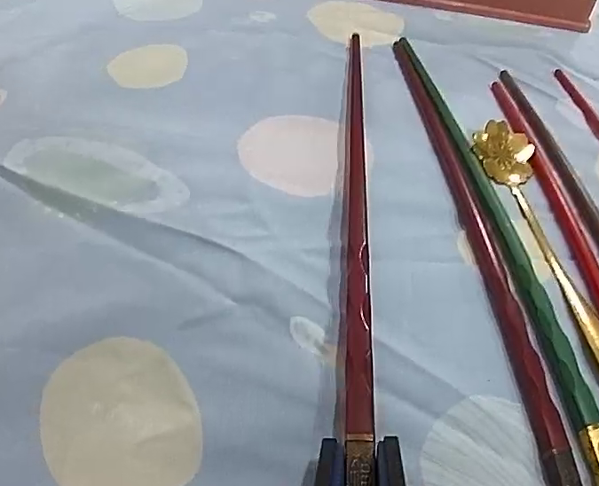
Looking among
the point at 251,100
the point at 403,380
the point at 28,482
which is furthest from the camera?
the point at 251,100

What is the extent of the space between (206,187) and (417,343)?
0.086 meters

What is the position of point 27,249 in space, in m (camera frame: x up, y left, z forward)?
(0.000, 0.088, 0.162)

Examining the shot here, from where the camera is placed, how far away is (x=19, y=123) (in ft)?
0.653

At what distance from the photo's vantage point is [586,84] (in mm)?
254

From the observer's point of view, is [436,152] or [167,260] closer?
[167,260]

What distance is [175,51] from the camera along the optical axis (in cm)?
23.4

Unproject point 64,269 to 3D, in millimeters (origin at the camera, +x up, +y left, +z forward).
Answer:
(-6, 73, 158)

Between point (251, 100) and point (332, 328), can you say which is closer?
point (332, 328)

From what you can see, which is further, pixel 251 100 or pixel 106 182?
pixel 251 100

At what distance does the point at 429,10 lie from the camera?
0.934 feet

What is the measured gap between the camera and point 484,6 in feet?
0.949

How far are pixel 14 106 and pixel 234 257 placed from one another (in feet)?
0.420

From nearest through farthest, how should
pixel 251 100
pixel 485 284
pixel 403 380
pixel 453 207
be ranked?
1. pixel 403 380
2. pixel 485 284
3. pixel 453 207
4. pixel 251 100

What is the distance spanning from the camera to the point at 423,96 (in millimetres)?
225

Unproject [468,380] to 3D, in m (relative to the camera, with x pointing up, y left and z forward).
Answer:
(-0.039, -0.048, 0.145)

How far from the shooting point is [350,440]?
123 millimetres

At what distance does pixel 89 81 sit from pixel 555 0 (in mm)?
267

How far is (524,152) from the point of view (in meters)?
0.201

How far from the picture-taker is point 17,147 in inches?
7.50

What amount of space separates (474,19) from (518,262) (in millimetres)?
176

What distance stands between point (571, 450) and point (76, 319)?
0.145 metres

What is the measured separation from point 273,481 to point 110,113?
0.499ft
